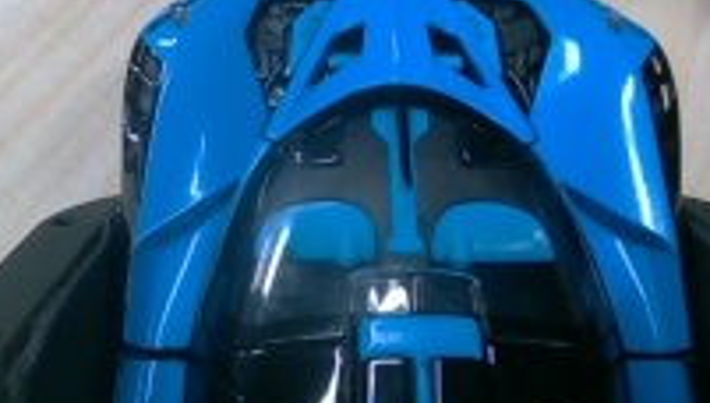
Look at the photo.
> I want to know how far the surface at (143, 252) is from the camera. Measure in centimeters. Roughly is fine. Just the number.
8
> I want to know how far the surface at (333, 231) is from the camera. Measure in centimeters. Roughly is fine. Just the number.
8
> I want to know how far the surface at (404, 387) is from the camera. Measure in centimeters. Roughly is fine. Just the number.
7
> I want to know how far the surface at (415, 298) is from the camera. Measure in centimeters. Roughly is fine. Just the number.
7
> I want to know how far the surface at (93, 358) is from the camera. Measure in centimeters. Roughly is fine. Just the number.
8
